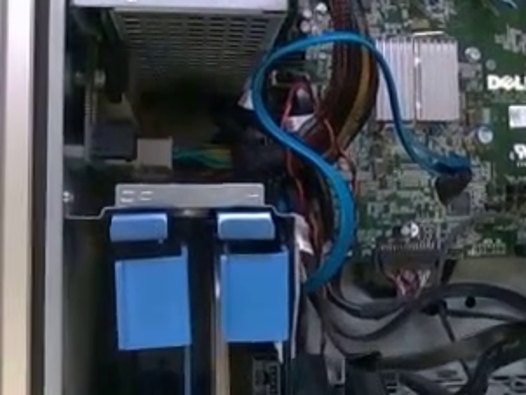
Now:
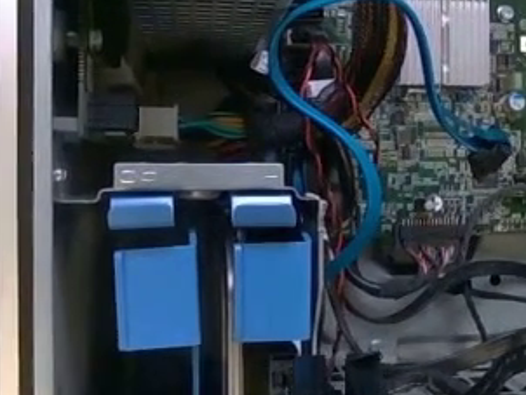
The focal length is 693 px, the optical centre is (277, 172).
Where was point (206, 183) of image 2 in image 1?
[196, 202]
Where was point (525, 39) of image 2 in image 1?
[491, 77]
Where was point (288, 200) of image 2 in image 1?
[267, 216]
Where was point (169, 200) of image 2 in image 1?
[163, 217]
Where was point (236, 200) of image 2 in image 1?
[221, 216]
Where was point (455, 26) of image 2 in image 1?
[426, 67]
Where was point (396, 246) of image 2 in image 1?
[375, 270]
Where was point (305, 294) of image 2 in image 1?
[284, 300]
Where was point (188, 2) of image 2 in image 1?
[181, 46]
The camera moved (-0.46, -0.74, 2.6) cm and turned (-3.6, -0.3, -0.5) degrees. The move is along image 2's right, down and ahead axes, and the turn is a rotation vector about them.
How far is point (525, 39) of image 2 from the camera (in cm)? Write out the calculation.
Match in image 1: (491, 77)
Lens distortion: small
Corrected for the turn = (491, 77) rotated by (3.6, 0.3, 0.5) degrees = (498, 34)
Disparity in x = 498 - 525 = -27 px
Pixels from centre = 498 - 277 = 221 px
Depth = (focal length * move right - pixels from centre * move ahead) / disparity = (693 * (-0.46) - 221 * 2.6) / (-27) = (-318.78 - 574.6) / (-27) = -893.38 / (-27) = 33.1 cm
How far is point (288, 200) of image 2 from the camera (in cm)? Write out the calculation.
Match in image 1: (267, 216)
Lens distortion: small
Corrected for the turn = (267, 216) rotated by (3.6, 0.3, 0.5) degrees = (270, 172)
Disparity in y = 172 - 200 = -28 px
Pixels from centre = 172 - 172 = 0 px
Depth = (focal length * move down - pixels from centre * move ahead) / disparity = (693 * (-0.74) - 0 * 2.6) / (-28) = (-512.82 - 0) / (-28) = -512.82 / (-28) = 18.3 cm
